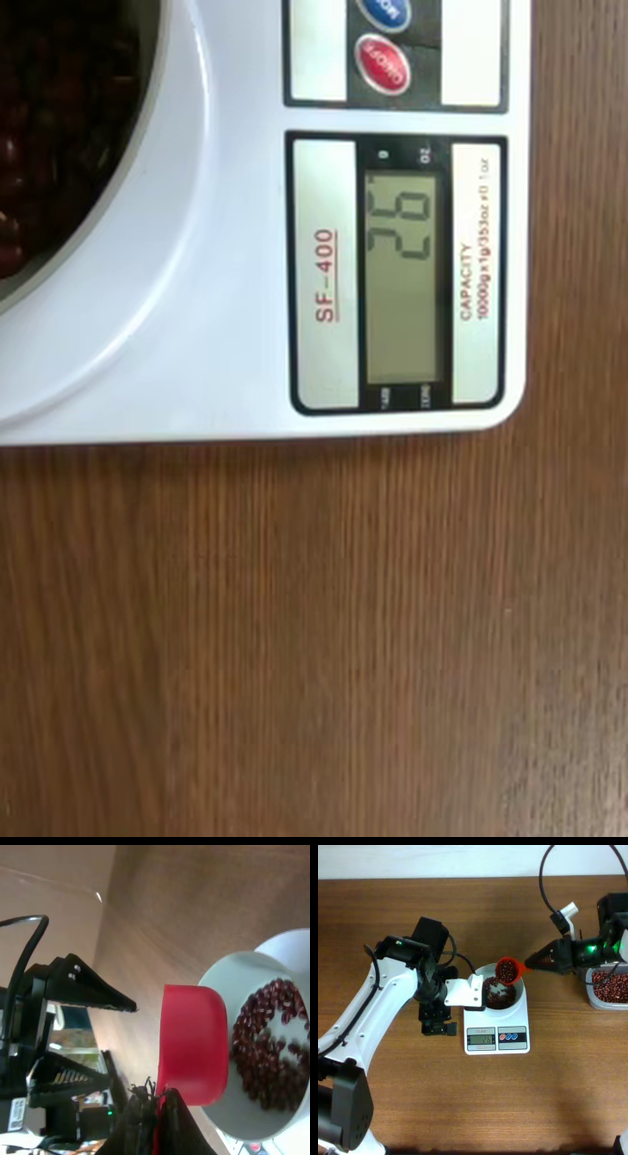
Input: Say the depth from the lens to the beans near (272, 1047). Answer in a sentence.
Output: The z-distance from the camera to the beans near (272, 1047) is 7.9 inches.
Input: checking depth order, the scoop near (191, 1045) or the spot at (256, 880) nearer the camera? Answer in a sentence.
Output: For the scoop near (191, 1045) versus the spot at (256, 880), closer to the camera is the scoop near (191, 1045).
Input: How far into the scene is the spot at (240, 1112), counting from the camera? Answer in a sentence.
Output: From the lens, the spot at (240, 1112) is about 7.9 inches away.
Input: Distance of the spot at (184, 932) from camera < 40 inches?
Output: Yes.
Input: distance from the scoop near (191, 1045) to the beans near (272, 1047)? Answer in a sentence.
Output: Taking depth into account, the scoop near (191, 1045) and the beans near (272, 1047) are 4.5 inches apart.
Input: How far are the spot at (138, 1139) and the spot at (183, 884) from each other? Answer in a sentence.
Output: The estimated distance from the spot at (183, 884) to the spot at (138, 1139) is 17.3 inches.
